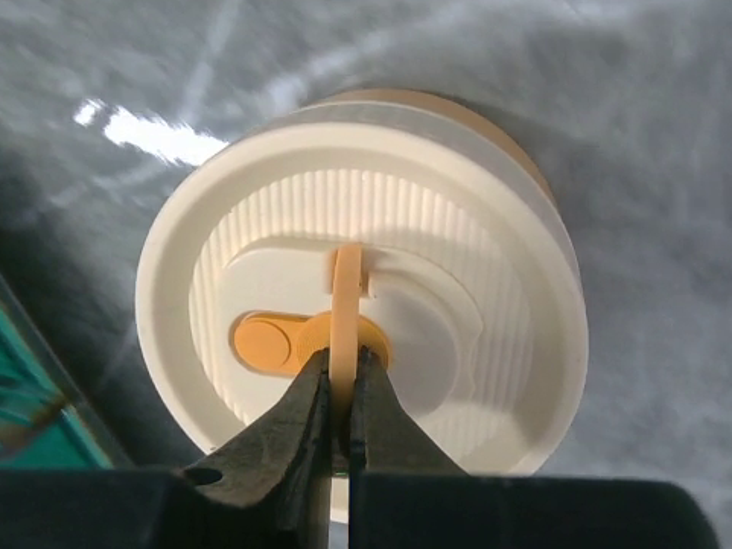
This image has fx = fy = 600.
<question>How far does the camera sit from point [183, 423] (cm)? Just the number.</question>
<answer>17.0</answer>
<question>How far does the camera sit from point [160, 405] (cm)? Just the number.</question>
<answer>26.3</answer>
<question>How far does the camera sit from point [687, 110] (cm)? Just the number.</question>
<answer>17.1</answer>
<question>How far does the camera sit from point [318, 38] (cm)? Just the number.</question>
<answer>18.4</answer>
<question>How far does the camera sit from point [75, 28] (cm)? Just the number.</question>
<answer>19.9</answer>
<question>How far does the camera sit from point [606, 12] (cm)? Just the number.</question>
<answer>16.5</answer>
